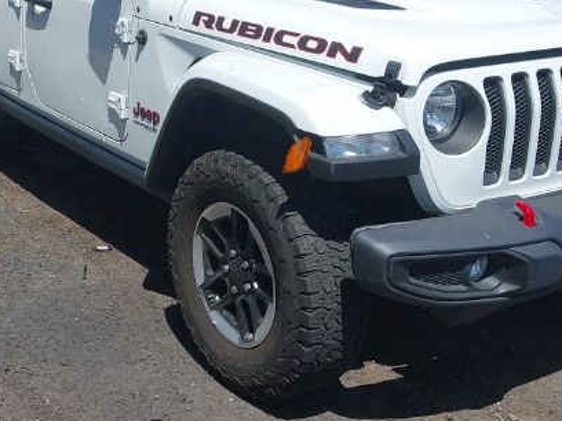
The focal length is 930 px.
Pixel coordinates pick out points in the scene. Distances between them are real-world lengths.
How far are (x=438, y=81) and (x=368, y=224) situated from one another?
0.55 meters

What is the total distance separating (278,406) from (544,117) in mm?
1421

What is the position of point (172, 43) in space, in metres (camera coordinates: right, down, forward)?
(-0.44, -0.69, 3.76)

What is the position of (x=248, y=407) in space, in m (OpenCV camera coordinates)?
(-0.13, 0.73, 3.55)

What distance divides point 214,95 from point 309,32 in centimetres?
46

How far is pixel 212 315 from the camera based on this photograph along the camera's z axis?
11.9 feet

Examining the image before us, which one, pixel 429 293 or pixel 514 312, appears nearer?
pixel 429 293

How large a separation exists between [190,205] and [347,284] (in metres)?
0.73

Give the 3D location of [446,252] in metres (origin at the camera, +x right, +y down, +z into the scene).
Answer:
(0.50, 0.12, 2.95)

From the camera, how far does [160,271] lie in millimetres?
4661

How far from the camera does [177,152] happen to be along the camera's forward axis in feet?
12.3

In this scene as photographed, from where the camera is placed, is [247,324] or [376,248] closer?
[376,248]

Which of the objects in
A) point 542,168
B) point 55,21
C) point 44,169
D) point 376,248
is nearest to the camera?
point 376,248

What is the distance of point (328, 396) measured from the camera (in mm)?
3687

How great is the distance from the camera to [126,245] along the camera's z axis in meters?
4.93

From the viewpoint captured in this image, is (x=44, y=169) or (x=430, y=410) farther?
(x=44, y=169)

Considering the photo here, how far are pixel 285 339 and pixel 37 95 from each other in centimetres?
226

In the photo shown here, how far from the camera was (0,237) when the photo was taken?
4887mm

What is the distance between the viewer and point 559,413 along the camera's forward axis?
3.75 meters

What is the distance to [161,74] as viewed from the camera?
150 inches

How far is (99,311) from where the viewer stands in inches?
165

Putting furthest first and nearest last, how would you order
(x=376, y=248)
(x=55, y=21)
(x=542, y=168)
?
(x=55, y=21) → (x=542, y=168) → (x=376, y=248)

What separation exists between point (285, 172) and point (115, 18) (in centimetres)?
145
